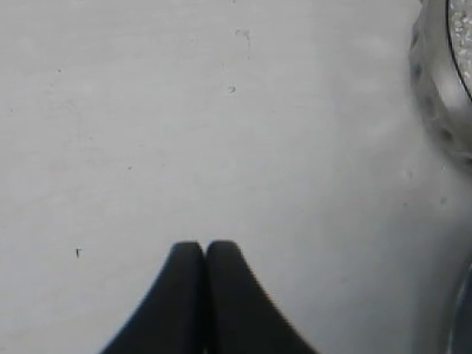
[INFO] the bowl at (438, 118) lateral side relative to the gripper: Right.
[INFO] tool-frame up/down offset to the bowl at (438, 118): Down: 0.8 in.
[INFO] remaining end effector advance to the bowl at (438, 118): 6.6 in.
